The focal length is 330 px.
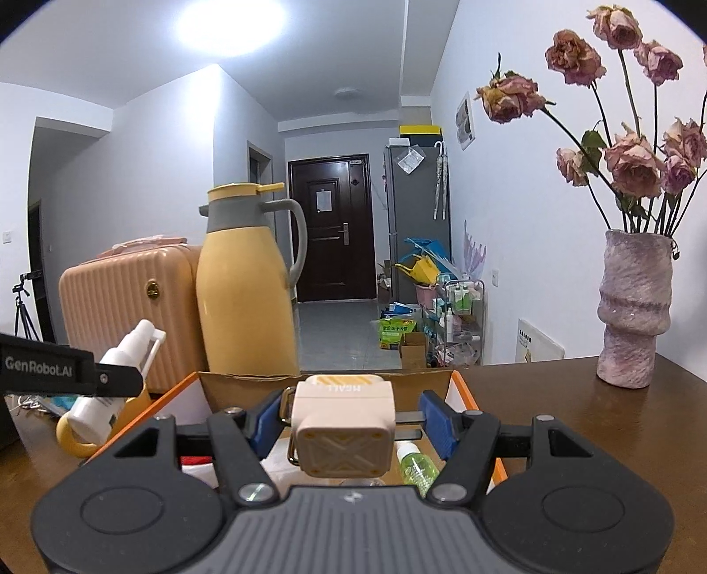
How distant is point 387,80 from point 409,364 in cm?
303.1

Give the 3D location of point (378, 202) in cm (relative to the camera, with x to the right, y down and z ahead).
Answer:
(33.4, -162.1, 439.4)

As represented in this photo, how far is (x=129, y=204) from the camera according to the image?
8.154 ft

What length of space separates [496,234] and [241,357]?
160.2cm

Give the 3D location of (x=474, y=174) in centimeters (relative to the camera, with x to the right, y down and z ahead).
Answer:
(77.2, -92.7, 186.8)

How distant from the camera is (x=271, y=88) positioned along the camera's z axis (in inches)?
115.31

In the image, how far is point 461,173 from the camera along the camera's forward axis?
2.20 metres

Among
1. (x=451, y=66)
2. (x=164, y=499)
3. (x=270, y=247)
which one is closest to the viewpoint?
(x=164, y=499)

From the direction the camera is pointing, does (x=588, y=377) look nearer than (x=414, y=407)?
No

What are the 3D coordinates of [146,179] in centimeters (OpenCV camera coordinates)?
(-194.4, -129.8, 241.7)

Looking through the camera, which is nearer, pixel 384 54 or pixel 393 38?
pixel 393 38

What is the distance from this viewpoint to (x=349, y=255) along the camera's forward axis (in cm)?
459.3

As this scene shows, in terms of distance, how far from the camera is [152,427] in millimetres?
76

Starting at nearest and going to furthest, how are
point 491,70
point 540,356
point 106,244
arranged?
point 540,356 → point 491,70 → point 106,244

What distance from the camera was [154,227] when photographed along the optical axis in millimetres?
2526

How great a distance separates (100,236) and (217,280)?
336.8 cm

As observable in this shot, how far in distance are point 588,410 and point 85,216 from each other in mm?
4100

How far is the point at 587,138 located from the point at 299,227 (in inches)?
15.74

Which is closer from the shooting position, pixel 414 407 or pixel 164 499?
pixel 164 499

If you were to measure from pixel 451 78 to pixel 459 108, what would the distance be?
0.38m

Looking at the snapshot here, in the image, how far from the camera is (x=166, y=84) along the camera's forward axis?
7.135 feet

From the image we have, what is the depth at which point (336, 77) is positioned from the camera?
2.81m

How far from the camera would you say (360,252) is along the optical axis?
4.57 meters
